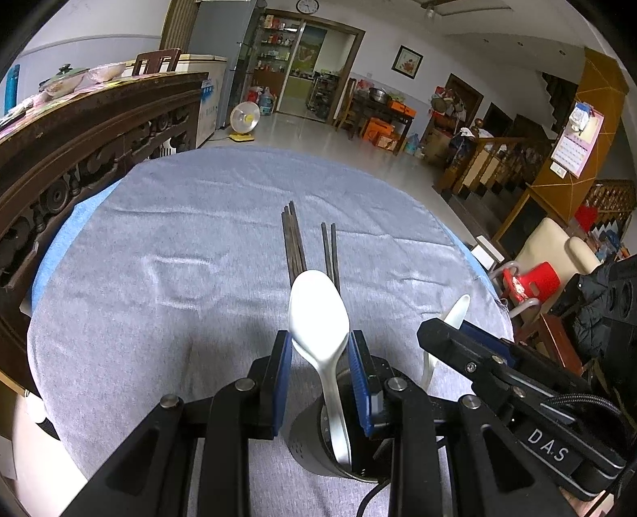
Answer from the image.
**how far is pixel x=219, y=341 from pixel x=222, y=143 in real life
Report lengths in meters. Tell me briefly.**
Looks like 2.535 m.

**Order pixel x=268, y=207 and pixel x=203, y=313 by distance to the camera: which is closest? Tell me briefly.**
Pixel x=203, y=313 is the nearer one.

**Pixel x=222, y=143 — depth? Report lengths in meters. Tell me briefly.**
It's 2.223 m away.

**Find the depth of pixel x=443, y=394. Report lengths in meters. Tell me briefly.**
I'd estimate 0.249 m.

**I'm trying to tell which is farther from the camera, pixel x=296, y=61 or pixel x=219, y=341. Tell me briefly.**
Farther: pixel x=296, y=61

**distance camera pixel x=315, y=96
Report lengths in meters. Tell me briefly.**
Around 4.087 m.

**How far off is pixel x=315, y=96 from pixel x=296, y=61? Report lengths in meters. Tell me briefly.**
Close to 0.843 m.

